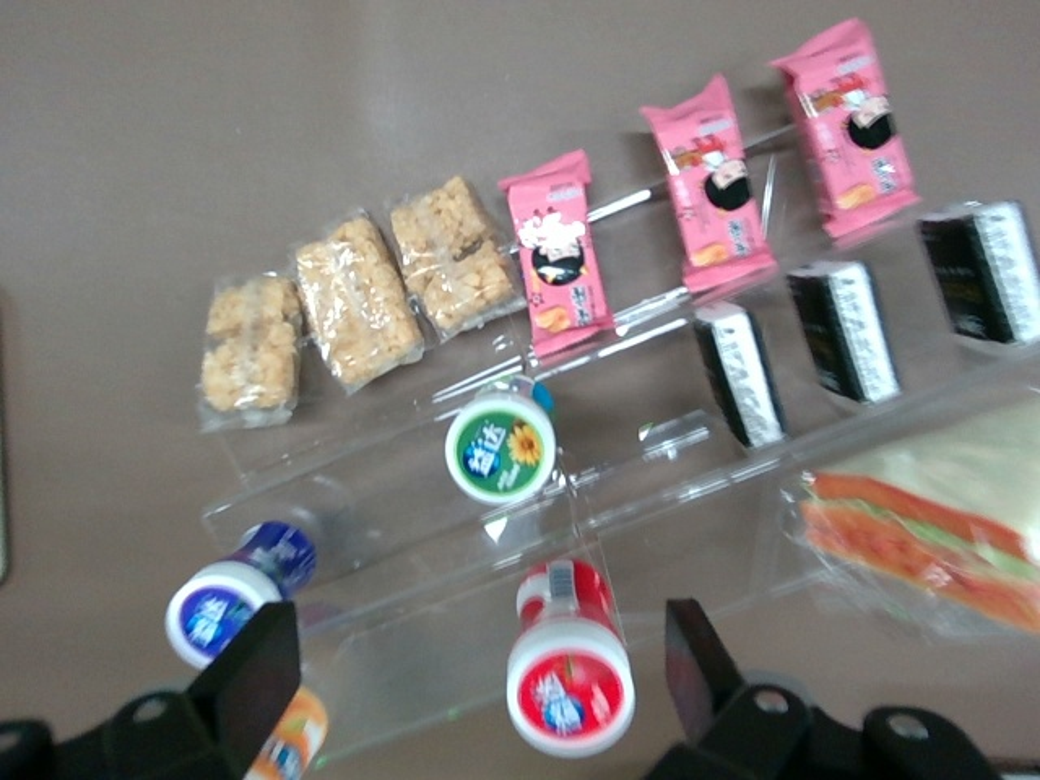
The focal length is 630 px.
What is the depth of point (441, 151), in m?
0.45
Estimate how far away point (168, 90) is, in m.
0.45
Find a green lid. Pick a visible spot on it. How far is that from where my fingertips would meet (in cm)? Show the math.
Where the fingertips would meet: at (487, 606), depth ≈ 15.5 cm
Green lid: at (501, 450), depth ≈ 31.3 cm
Ahead = object depth − fingertip depth = 31.3 − 15.5 = 15.8 cm
Right of the fingertips ≈ -0.3 cm
Down from the fingertips ≈ -2.3 cm
Distance = √(ahead² + right² + down²) = √(15.8² + (-0.3)² + (-2.3)²) = 16.0 cm
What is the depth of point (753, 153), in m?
0.44
